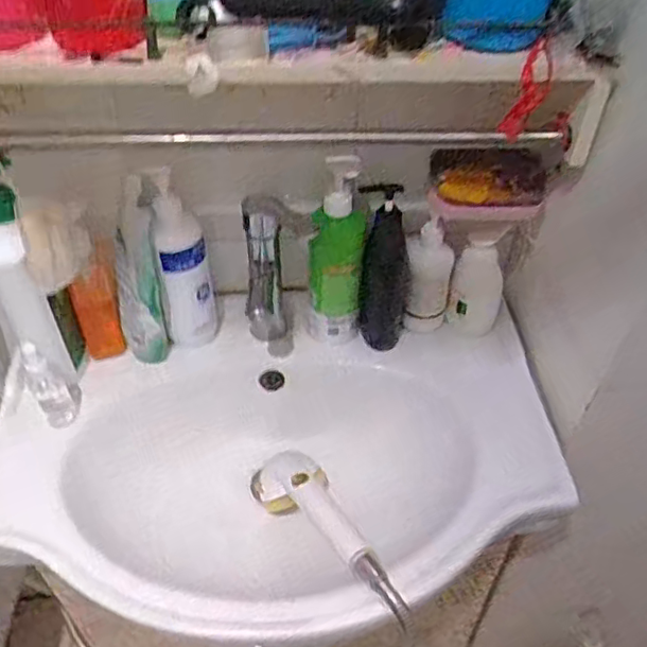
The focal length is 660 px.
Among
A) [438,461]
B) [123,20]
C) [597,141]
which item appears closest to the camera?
[123,20]

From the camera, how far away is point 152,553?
0.778 meters

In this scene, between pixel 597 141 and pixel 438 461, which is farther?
pixel 438 461

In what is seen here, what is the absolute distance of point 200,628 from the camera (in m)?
0.598

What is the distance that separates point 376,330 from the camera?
86.0cm

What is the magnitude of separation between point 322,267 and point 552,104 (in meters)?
0.314

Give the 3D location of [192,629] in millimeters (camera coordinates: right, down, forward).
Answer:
(-119, 278, 599)

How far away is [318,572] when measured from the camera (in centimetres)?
82.3

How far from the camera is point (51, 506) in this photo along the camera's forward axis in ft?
2.264

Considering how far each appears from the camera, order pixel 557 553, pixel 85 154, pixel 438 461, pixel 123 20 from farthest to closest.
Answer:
pixel 557 553
pixel 438 461
pixel 85 154
pixel 123 20

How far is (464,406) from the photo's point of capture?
81.1cm

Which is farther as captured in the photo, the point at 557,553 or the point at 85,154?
the point at 557,553

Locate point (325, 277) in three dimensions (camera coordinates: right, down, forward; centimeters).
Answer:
(0.2, -5.7, 80.9)

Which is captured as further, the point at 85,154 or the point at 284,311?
the point at 284,311

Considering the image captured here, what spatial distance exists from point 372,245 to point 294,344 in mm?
170

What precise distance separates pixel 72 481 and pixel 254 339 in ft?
0.897

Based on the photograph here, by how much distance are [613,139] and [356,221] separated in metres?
0.282

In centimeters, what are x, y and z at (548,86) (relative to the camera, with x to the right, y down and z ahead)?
(19.8, -20.8, 57.8)

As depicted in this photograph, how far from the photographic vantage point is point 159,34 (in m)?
0.555

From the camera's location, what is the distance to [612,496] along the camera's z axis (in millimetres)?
1024

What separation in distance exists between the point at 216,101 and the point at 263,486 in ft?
1.440

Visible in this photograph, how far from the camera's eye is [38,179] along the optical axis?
69.9 centimetres

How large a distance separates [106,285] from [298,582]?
437 millimetres
